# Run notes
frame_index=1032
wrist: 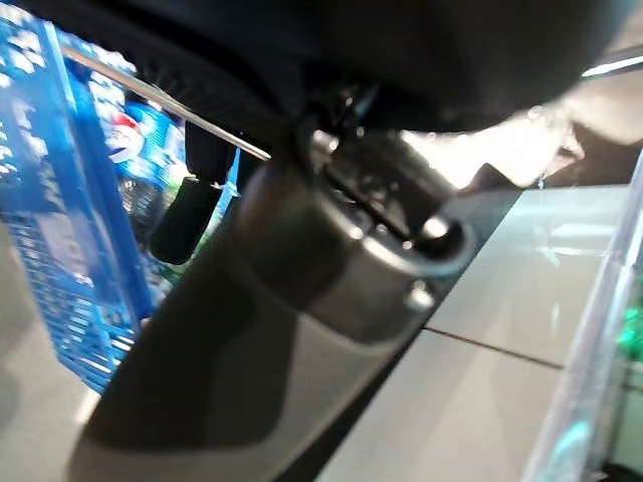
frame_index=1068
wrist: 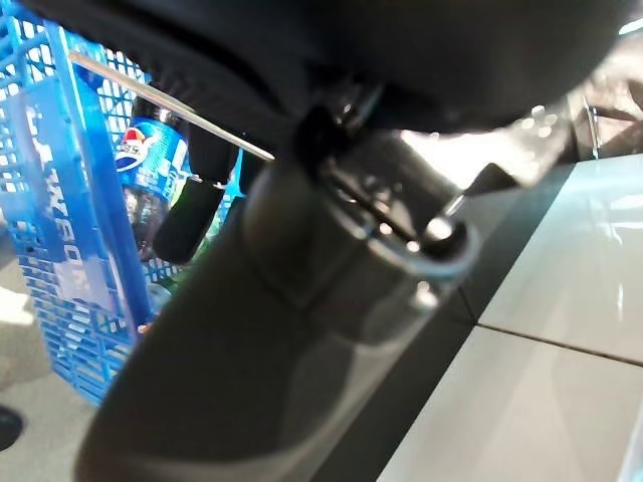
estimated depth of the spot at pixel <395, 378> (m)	0.622
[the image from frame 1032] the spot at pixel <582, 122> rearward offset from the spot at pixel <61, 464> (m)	0.647
